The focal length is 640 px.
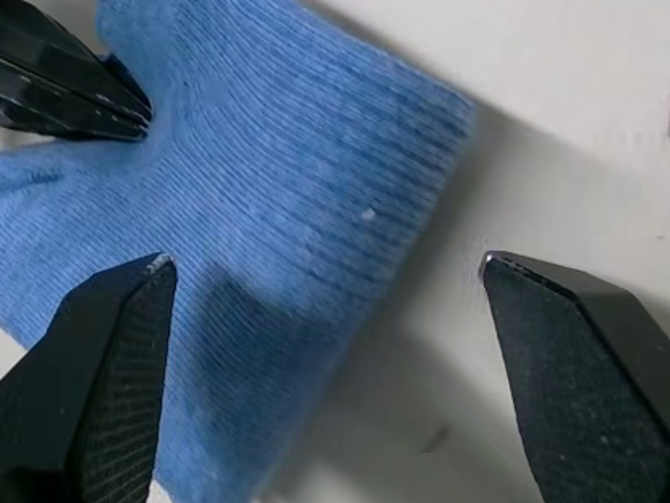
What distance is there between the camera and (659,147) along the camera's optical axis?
0.100 m

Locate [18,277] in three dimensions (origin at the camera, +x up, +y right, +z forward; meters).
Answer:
(-0.006, -0.075, 0.144)

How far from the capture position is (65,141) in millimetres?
154

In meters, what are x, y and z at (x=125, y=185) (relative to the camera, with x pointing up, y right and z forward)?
(0.015, -0.047, 0.139)

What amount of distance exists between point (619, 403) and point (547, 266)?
0.032 m

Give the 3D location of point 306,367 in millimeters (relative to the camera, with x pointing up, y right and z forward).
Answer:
(-19, -5, 106)

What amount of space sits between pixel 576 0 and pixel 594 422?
7.3 centimetres

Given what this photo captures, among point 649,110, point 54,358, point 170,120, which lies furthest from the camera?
point 170,120

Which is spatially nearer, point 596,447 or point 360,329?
point 596,447

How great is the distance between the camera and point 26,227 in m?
0.143

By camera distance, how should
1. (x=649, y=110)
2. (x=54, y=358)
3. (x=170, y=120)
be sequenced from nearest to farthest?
1. (x=54, y=358)
2. (x=649, y=110)
3. (x=170, y=120)

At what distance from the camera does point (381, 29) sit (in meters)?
0.126

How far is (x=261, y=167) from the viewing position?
0.110m

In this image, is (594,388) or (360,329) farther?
(360,329)

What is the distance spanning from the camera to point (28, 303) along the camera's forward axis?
0.141 metres

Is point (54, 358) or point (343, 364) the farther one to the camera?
point (343, 364)

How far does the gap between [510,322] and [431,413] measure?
2.0 centimetres

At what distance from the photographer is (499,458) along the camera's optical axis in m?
0.101

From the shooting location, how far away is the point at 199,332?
0.375 ft

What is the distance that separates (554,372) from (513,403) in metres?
0.016

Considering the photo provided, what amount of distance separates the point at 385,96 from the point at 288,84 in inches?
0.81

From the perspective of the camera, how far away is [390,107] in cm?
10.1

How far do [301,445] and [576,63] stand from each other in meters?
0.083
